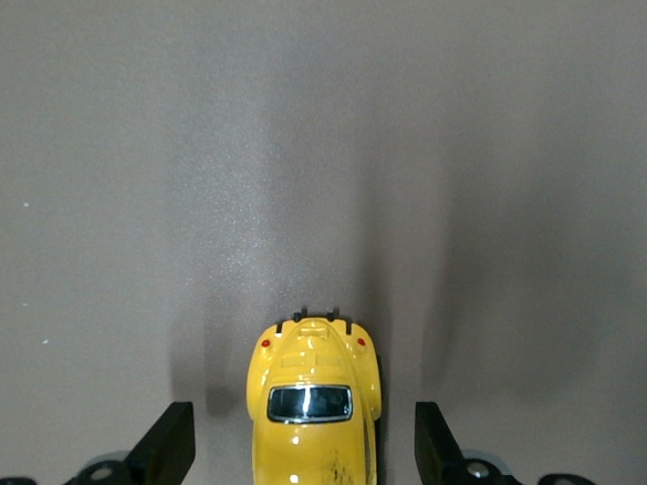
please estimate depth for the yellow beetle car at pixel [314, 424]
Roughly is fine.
It's about 12 centimetres away.
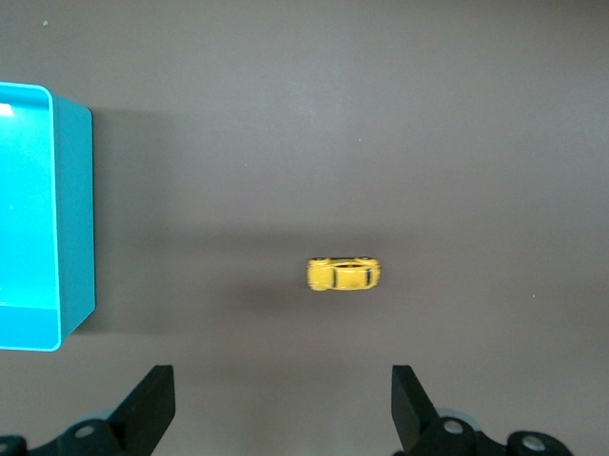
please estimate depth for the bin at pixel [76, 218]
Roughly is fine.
It's about 48 centimetres away.
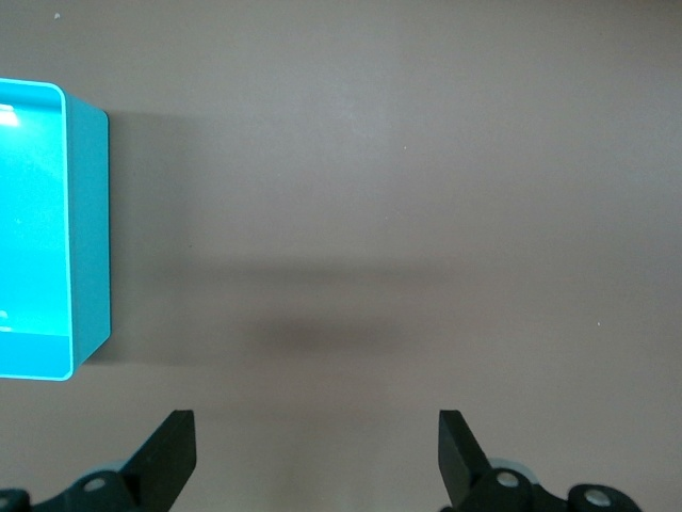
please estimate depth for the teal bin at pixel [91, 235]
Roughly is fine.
It's about 48 centimetres away.
